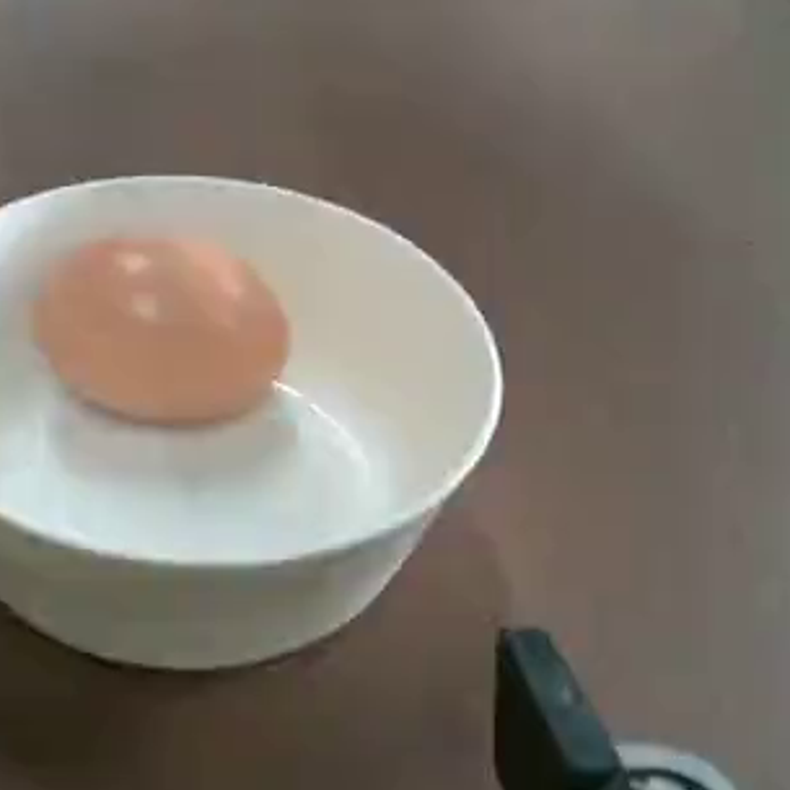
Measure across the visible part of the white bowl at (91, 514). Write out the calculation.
Physical span ≈ 10.6 cm
Edges: (82, 185), (333, 629)
Span in the image = √((333 - 82)² + (629 - 185)²) = 510 px
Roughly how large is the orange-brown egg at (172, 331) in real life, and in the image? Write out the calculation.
Physical span ≈ 5.4 cm
Edges: (34, 331), (288, 331)
Span in the image = 288 - 34 = 254 px
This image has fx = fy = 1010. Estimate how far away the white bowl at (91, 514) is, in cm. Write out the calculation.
Depth = focal length · physical span / span in the image = 1010 · 10.6 / 510 = 21.0 cm
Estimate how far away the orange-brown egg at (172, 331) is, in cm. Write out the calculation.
Depth = focal length · physical span / span in the image = 1010 · 5.4 / 254 = 21.5 cm
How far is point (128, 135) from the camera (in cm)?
35.6
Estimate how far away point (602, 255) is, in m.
0.32
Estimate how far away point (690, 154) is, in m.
0.39
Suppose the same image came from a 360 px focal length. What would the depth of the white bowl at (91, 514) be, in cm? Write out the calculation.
Depth = focal length · physical span / span in the image = 360 · 10.6 / 510 = 7.5 cm
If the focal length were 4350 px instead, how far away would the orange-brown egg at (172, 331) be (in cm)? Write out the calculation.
Depth = focal length · physical span / span in the image = 4350 · 5.4 / 254 = 92.5 cm
